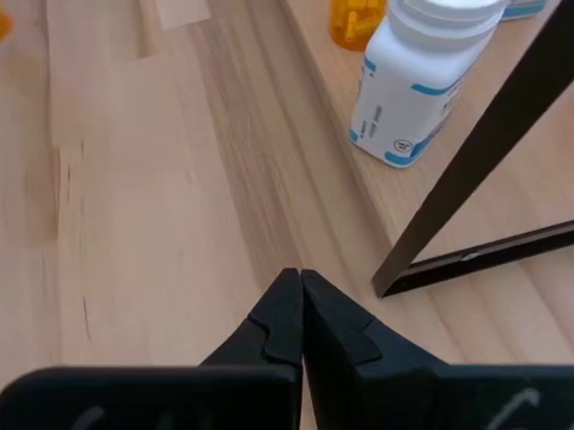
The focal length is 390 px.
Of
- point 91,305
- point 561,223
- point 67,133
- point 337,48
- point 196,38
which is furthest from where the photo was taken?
point 196,38

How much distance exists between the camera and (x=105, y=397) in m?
0.03

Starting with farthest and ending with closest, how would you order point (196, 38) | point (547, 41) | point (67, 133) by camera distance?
point (196, 38) > point (67, 133) > point (547, 41)

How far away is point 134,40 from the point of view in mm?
308

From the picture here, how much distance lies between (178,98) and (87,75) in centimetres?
7.9

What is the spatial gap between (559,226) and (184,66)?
0.856 ft

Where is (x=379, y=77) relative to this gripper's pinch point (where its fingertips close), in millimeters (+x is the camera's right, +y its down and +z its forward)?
(32, -74, 47)

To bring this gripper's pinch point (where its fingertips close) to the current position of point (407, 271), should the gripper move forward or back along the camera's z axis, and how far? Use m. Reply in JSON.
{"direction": "forward", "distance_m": 0.073}

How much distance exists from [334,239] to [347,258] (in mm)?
14

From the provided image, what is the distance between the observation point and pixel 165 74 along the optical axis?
11.45 inches

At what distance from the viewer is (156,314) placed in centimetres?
21.2

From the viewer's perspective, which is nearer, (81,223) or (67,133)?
(81,223)

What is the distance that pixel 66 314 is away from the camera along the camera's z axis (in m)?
0.21

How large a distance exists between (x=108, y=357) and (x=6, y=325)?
0.213 ft

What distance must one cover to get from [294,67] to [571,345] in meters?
0.24

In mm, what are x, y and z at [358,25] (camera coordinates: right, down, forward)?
(41, -110, 227)

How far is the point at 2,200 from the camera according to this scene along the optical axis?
0.24 metres

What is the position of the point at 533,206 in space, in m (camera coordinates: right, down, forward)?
(0.116, -0.004, 0.187)

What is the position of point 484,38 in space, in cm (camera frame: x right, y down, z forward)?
(7.0, -6.2, 14.1)

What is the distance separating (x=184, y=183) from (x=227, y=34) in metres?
0.14

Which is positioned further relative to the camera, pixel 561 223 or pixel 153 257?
pixel 153 257

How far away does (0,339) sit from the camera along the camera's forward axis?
206 mm

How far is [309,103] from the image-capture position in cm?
27.5

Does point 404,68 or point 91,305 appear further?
point 91,305

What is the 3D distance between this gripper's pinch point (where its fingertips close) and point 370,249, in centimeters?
12.6

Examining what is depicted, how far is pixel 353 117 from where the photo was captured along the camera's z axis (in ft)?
0.63

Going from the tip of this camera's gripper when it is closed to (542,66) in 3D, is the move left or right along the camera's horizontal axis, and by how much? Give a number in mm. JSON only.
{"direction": "right", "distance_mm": 40}
